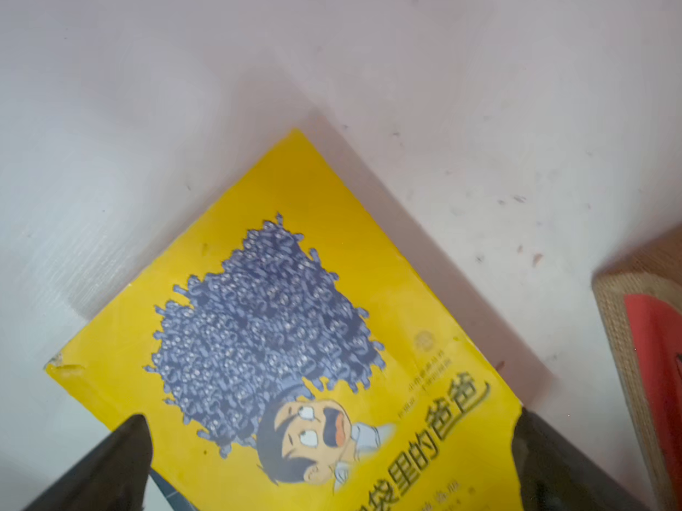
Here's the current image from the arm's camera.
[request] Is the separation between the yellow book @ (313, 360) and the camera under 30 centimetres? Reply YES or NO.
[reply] YES
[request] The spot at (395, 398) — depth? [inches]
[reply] 6.9
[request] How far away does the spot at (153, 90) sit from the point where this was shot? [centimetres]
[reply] 16.5
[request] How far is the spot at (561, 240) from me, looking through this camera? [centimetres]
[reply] 21.5
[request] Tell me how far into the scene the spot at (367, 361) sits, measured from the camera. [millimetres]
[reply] 170
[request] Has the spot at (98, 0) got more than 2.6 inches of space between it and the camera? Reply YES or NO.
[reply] YES
